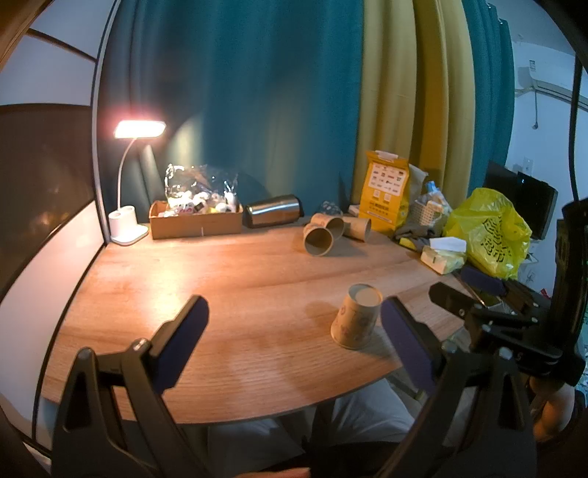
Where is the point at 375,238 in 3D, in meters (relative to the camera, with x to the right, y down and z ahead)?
(0.260, -0.002, 0.670)

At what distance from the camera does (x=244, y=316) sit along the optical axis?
0.351 meters

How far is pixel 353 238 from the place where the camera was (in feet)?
2.170

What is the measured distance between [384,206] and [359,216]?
0.370ft

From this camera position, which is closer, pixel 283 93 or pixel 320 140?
pixel 283 93

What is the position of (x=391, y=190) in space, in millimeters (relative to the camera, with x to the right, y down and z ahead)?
(307, -151, 643)

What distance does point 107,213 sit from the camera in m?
0.474

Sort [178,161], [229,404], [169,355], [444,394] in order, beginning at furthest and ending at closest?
1. [178,161]
2. [229,404]
3. [169,355]
4. [444,394]

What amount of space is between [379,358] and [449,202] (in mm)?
892

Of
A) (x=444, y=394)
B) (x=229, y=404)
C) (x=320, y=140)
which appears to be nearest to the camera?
(x=444, y=394)

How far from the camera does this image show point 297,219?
0.714 m

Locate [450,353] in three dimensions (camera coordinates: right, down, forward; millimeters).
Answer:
(63, 46, 65)

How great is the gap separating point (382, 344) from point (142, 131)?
0.676 metres

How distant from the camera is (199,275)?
42.8 cm

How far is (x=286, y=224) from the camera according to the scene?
0.707 m

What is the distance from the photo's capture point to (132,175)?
49.7 cm

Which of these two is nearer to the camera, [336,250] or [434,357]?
[434,357]

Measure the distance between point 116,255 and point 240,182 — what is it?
1.405 feet

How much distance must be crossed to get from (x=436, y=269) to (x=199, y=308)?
1.934 ft

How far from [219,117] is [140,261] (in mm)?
435

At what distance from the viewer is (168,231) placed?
531 mm

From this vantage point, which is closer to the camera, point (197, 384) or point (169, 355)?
point (169, 355)

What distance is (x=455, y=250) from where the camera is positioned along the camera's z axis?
496 mm
